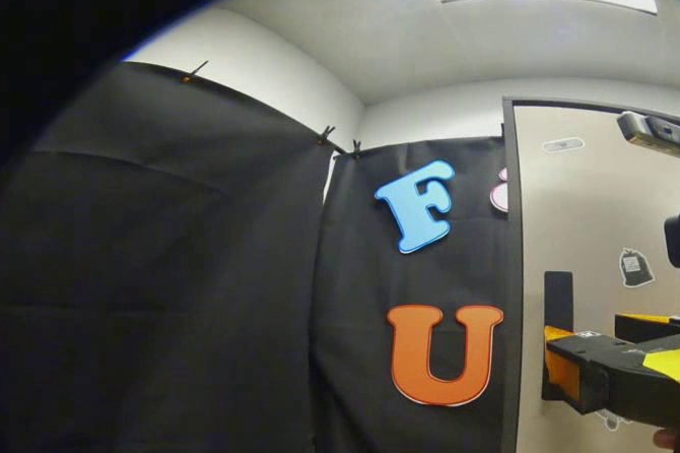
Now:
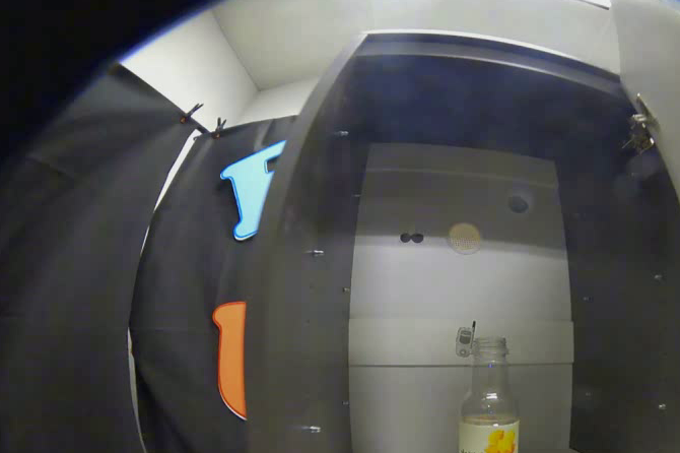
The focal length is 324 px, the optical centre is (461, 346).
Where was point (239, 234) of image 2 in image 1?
[403, 248]
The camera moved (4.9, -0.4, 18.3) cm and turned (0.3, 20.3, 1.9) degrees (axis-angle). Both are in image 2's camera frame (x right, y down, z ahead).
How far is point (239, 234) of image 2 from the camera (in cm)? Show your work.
In image 1: (403, 248)
Lens distortion: too large to triangulate
Estimated depth ≈ 57.5 cm
